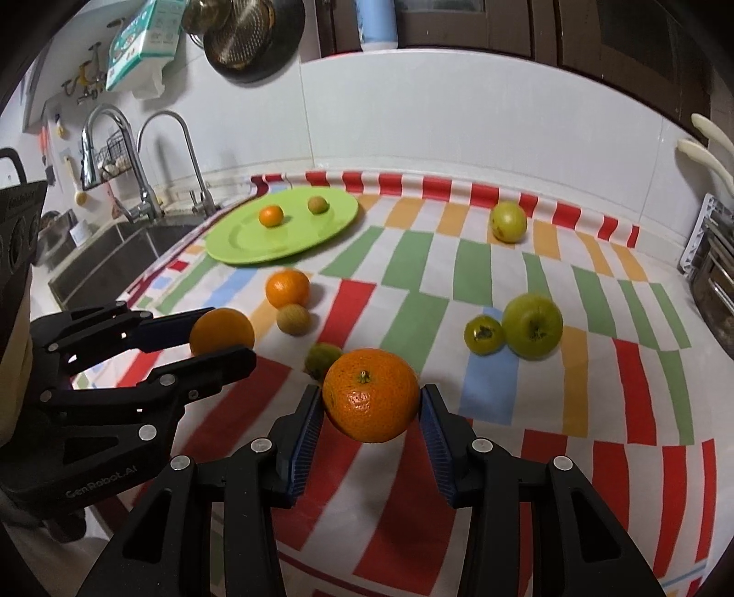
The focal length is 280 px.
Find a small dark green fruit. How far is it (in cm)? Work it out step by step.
Pixel: (322, 359)
Opposite edges: (309, 375), (331, 344)
Size in the image = sqrt((331 - 309)^2 + (375 - 344)^2) = 38 px
Actual size ≈ 2.6 cm
Depth = focal length * actual size / size in the image = 280 * 2.6 / 38 = 19.2 cm
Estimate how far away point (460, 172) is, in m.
0.382
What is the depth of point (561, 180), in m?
0.325
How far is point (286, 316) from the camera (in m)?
0.220
